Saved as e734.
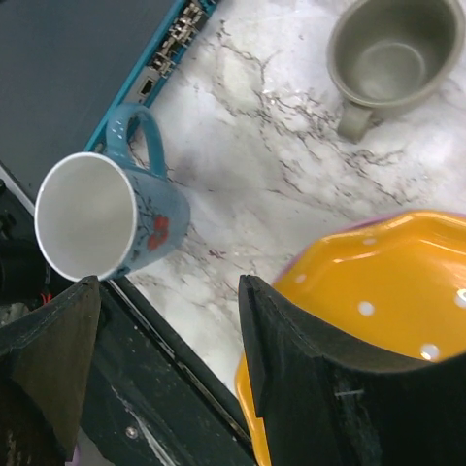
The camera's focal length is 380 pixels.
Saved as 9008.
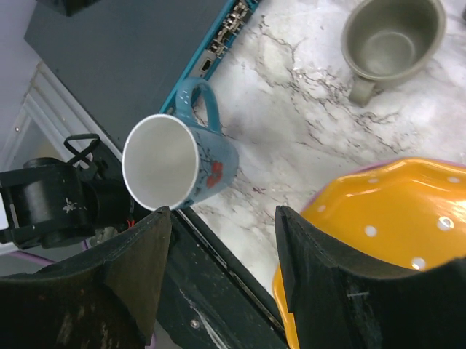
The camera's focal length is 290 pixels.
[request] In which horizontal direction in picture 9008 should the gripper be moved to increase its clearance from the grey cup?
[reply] left
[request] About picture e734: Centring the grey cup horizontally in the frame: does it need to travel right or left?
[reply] left
